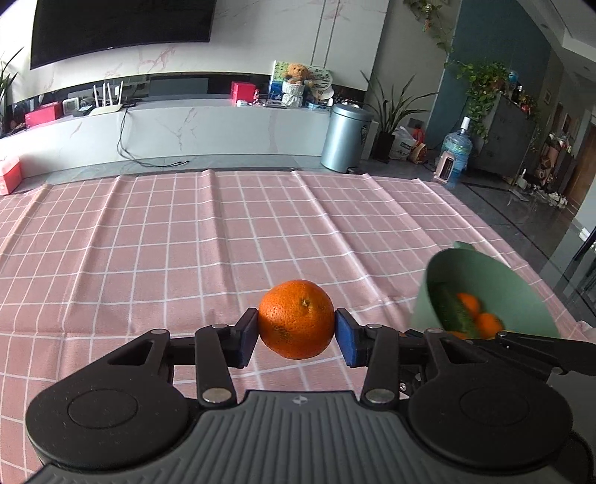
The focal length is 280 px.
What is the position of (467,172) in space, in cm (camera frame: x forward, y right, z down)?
(253.5, 181.6, -83.1)

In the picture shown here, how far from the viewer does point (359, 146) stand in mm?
1581

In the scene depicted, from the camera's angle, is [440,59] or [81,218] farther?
[440,59]

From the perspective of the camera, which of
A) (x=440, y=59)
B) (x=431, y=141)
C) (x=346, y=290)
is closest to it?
(x=346, y=290)

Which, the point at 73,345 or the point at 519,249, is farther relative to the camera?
the point at 519,249

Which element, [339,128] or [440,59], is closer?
[339,128]

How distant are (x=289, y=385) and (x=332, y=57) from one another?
2.013m

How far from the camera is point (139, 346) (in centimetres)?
8.2

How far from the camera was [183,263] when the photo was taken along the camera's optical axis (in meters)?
0.304

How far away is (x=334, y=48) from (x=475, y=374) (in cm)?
206.9

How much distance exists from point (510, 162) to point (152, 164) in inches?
142.69

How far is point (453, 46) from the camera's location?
1.683 meters

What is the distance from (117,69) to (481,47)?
3.066 metres

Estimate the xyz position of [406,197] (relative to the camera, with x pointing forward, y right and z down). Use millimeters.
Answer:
(569, 233, -112)

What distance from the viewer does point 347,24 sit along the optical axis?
144.2 cm

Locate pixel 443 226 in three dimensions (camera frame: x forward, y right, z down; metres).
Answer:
(0.500, 0.287, -0.044)

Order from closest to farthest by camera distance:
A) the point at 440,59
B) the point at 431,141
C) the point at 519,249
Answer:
the point at 519,249, the point at 440,59, the point at 431,141

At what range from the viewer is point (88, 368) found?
2.28 inches

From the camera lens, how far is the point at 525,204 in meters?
2.391

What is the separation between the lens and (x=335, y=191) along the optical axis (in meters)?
0.518

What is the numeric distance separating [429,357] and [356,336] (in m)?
0.033

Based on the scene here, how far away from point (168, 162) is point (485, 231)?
4.987 feet

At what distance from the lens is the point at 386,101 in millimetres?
1765
